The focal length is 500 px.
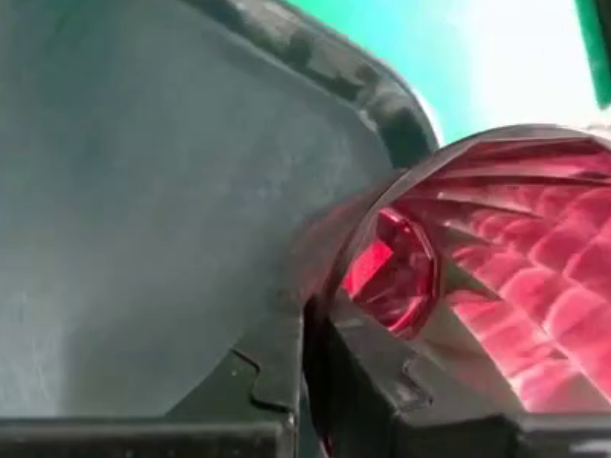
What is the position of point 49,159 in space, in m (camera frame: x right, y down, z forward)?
(-0.109, -0.030, 0.206)

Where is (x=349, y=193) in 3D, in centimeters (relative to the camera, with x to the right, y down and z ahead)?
(2.0, -1.7, 24.2)

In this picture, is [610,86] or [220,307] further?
[610,86]

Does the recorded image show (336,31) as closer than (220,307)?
No

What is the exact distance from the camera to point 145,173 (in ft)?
0.709

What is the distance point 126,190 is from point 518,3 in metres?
0.239

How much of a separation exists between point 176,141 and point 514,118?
178 millimetres

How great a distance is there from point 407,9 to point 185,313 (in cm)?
19.2

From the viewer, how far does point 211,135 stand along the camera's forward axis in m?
0.228

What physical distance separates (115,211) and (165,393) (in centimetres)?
7.9

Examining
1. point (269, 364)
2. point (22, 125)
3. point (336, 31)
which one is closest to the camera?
point (269, 364)

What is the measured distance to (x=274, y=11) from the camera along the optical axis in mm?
232

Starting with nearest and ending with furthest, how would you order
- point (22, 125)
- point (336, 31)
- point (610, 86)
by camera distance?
point (22, 125)
point (336, 31)
point (610, 86)

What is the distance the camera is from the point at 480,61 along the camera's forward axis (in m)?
0.274

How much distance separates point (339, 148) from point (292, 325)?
6.61 inches

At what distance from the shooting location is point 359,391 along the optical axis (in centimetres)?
7.2

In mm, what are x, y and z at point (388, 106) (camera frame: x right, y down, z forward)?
(40, -59, 244)

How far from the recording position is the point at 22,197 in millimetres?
200

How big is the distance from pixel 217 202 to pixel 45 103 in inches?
3.39

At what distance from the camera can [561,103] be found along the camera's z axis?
284mm

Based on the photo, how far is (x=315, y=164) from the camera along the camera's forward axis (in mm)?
239

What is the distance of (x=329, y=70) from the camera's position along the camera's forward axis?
0.792ft

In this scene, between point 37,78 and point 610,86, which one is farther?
point 610,86
